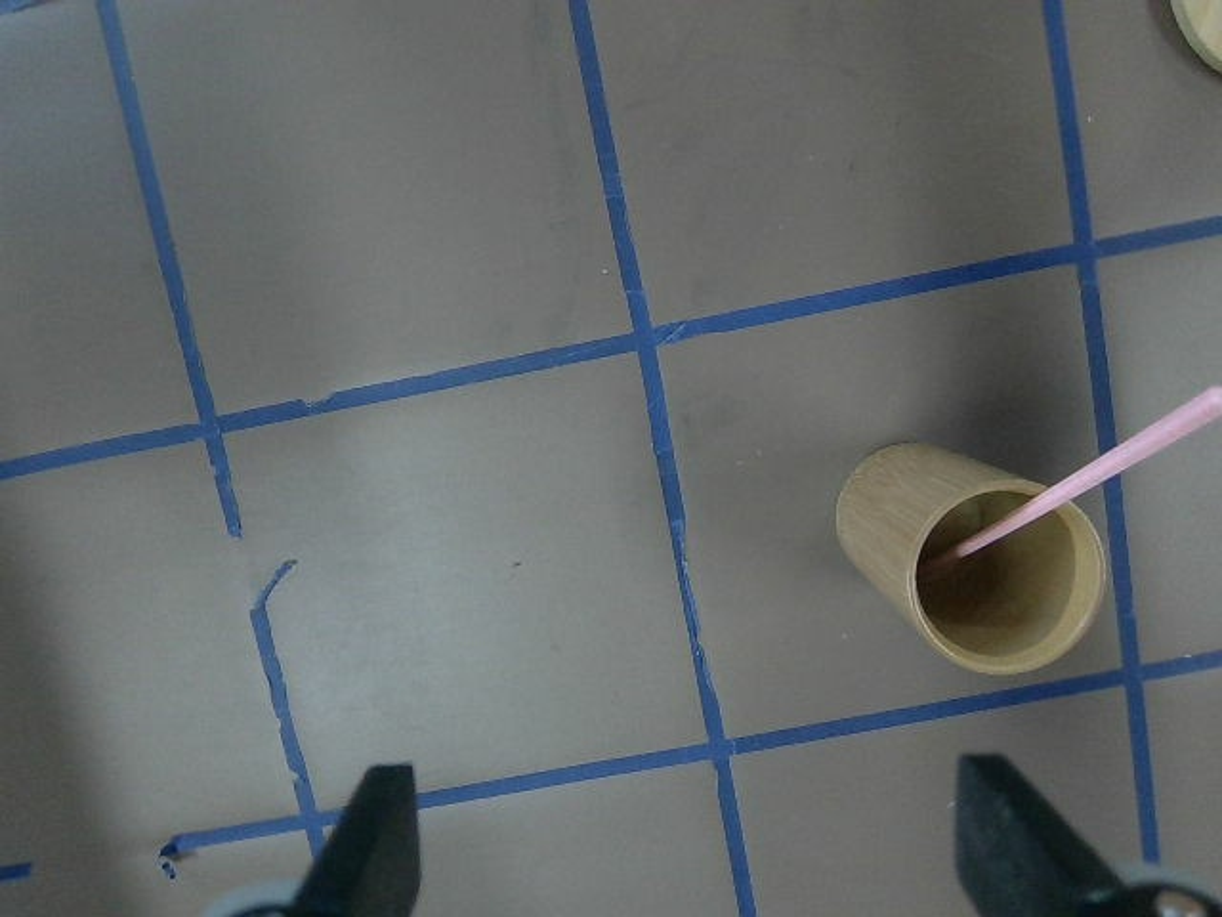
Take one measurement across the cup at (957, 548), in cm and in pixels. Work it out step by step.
Real size: about 14.1 cm
Endpoints: (847, 479), (1087, 629)
Size in pixels = sqrt((1087 - 847)^2 + (629 - 479)^2) = 283 px
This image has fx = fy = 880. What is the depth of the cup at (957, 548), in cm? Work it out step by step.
Distance = focal length * real size / size in pixels = 880 * 14.1 / 283 = 43.8 cm
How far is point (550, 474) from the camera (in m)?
0.49
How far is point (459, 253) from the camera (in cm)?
47.4
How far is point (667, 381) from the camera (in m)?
0.48
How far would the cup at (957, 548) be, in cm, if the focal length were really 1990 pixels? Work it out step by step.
Distance = focal length * real size / size in pixels = 1990 * 14.1 / 283 = 99.1 cm
